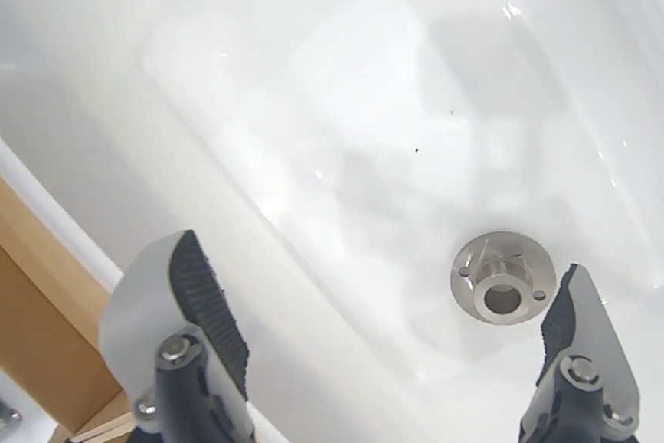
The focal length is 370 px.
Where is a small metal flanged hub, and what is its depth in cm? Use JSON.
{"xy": [505, 280], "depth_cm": 18.3}
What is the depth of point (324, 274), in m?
0.24
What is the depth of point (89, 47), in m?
0.21
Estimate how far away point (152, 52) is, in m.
0.20
